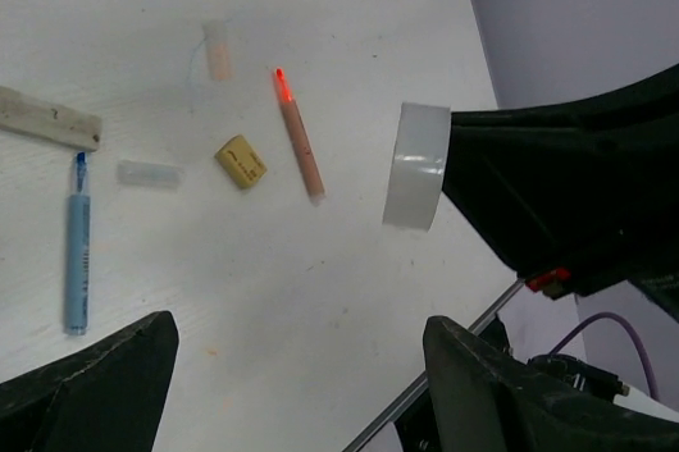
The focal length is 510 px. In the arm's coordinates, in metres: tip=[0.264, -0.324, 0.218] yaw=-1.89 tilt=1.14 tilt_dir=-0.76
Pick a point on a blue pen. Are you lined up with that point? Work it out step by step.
Blue pen: pixel (76, 301)
Where the gripper would land if lowered vertically: (85, 317)
Error right in the image ~ -0.006 m
Error up in the image ~ 0.009 m
Image right, in the arm's axes = (cos(yaw), sin(yaw)) = (cos(-1.89), sin(-1.89)) = (-0.314, -0.949)
Image up, in the arm's axes = (-sin(yaw), cos(yaw)) = (0.949, -0.314)
Move = error right * image right + error up * image up = -0.006 * (-0.314, -0.949) + 0.009 * (0.949, -0.314) = (0.010, 0.003) m
Goal = tip + move = (0.264, -0.324) + (0.010, 0.003) = (0.274, -0.321) m
Length of the move = sqrt(0.010**2 + 0.003**2) = 0.010 m
Lined up (within 0.02 m)? 0.010 < 0.02, so yes
